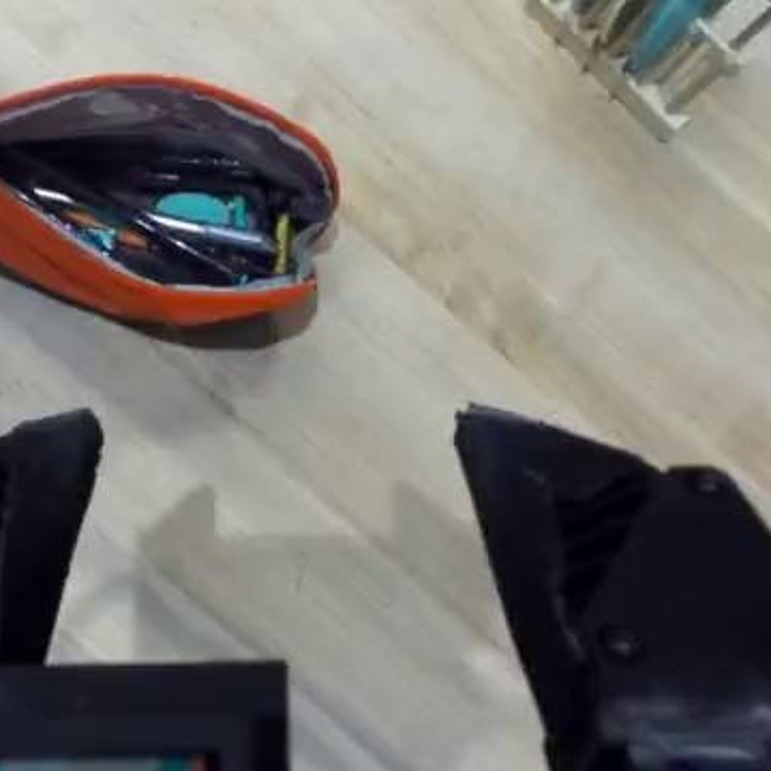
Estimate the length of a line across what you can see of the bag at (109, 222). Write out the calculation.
True size ~ 12.4 cm
Edges: (85, 309), (151, 76)
Size in pixels = sqrt((151 - 85)**2 + (309 - 76)**2) = 242 px
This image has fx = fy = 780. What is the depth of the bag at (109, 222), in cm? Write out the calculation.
Depth = focal length * true size / size in pixels = 780 * 12.4 / 242 = 40.0 cm
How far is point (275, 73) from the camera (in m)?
0.49
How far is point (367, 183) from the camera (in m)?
0.48
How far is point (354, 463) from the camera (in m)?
0.46
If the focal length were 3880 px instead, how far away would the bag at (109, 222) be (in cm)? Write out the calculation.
Depth = focal length * true size / size in pixels = 3880 * 12.4 / 242 = 198.8 cm
